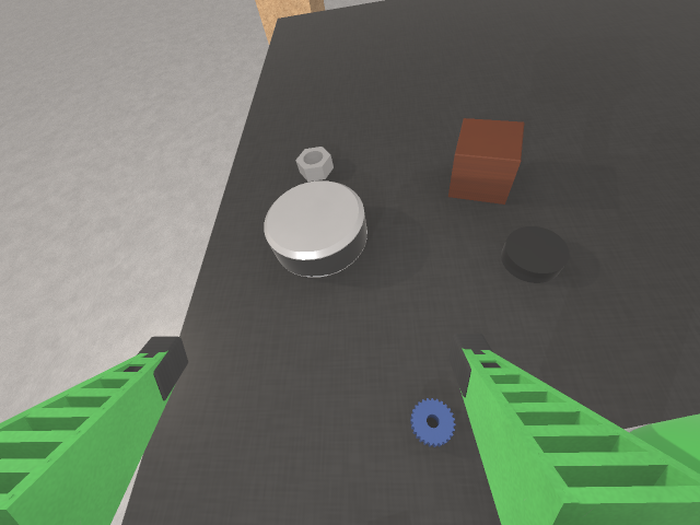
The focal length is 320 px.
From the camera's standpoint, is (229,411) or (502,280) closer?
(229,411)

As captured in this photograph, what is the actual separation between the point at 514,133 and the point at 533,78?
185 millimetres

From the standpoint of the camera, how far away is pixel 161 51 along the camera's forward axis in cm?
219.9

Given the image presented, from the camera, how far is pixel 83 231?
4.283 feet

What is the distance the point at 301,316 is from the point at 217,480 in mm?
116

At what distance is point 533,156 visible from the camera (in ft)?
1.029

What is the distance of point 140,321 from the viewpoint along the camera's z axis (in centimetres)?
103.1

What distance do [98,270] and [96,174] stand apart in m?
0.617

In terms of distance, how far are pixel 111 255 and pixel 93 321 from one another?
27.2cm

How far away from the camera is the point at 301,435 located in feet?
0.683

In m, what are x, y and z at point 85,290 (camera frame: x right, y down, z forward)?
(-0.926, 0.098, 1.133)

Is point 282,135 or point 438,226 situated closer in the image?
point 438,226

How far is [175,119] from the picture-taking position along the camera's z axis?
1.683 meters

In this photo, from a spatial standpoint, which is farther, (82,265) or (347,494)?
(82,265)

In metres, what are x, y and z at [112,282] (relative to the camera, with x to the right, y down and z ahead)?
(-0.836, 0.071, 1.136)

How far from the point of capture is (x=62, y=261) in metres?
1.226

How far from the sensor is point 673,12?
0.418m
